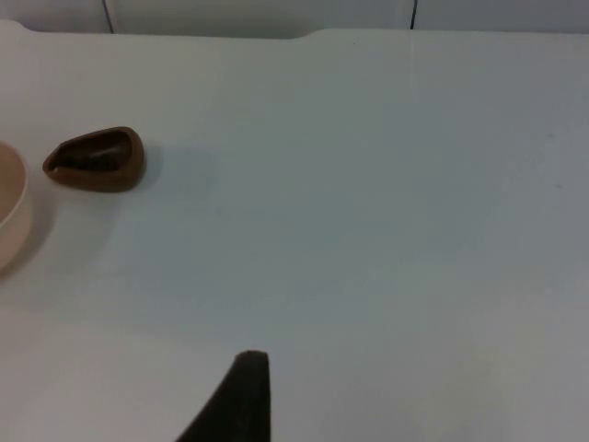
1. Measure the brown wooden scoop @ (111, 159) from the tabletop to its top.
Around 3.0 cm.
